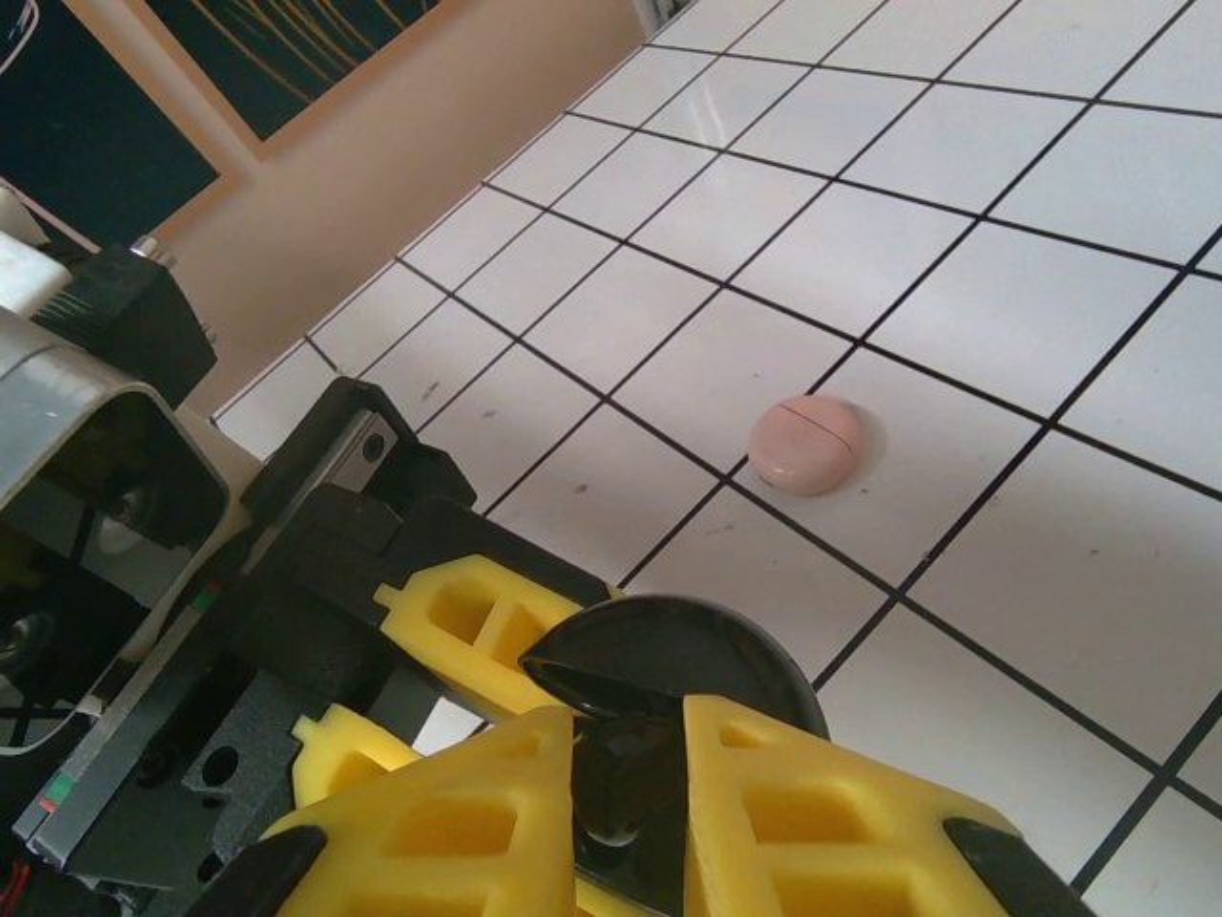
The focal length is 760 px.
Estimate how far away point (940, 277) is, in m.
0.39
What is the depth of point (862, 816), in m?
0.07
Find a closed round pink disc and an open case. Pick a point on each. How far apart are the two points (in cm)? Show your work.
Closed round pink disc: at (804, 446), depth ≈ 33.5 cm
Open case: at (669, 660), depth ≈ 10.0 cm
Difference across the image ≈ 8.6 cm
Depth difference = 33.5 - 10.0 = 23.5 cm
Total distance = √(difference across the image² + depth difference²) = √(8.6² + 23.5²) = 25.0 cm
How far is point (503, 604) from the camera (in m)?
0.13
